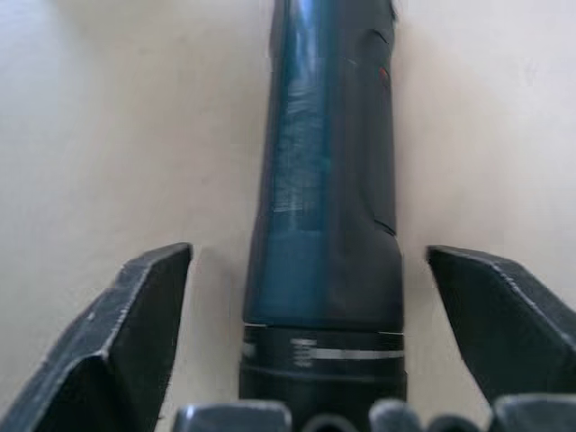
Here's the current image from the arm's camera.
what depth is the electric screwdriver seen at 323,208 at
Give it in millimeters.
79
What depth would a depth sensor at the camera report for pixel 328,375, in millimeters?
72
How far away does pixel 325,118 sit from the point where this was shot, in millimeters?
86
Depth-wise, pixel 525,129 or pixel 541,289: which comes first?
pixel 541,289
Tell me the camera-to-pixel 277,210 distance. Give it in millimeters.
83
